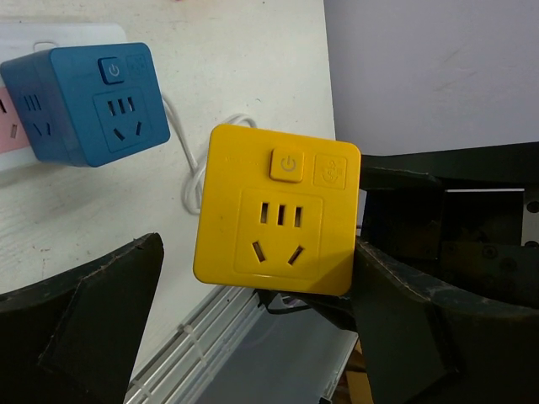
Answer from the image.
Please report the left/right offset of the power strip @ <21, 39> from the gripper. Round it.
Answer:
0.13 m to the left, more or less.
The power strip @ <21, 39> is how far from the camera? Round it.
Answer:
It's 0.19 m away.
Guess how far the blue cube plug @ <88, 104> is from the lens. Round it.
Answer:
It's about 0.17 m away.
